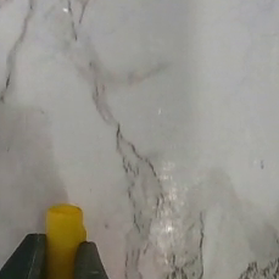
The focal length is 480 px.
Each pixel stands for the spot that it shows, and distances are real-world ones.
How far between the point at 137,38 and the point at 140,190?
48mm

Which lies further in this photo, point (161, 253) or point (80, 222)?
point (161, 253)

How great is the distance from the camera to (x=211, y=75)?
0.160 m

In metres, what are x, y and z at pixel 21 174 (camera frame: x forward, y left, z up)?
(0.150, 0.038, -0.011)

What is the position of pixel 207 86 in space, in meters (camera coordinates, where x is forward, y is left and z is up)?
(0.161, -0.021, 0.016)

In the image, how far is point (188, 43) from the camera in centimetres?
15.8

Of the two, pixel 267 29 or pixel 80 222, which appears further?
pixel 267 29

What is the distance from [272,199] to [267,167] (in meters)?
0.011

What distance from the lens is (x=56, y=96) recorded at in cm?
15.0

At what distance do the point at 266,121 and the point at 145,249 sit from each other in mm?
59

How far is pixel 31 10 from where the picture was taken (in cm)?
14.6

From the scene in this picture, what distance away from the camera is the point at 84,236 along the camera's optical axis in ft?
0.474

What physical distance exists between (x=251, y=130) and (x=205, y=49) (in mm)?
31

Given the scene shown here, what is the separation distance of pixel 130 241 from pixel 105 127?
0.130 feet

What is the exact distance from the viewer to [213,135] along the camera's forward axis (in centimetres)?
16.3

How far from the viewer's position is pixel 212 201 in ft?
0.541

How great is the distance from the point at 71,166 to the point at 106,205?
1.8cm

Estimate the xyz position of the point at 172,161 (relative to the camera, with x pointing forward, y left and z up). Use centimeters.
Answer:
(16.0, -1.1, -0.8)

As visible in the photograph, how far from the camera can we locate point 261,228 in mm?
170

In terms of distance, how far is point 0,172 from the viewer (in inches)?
5.83
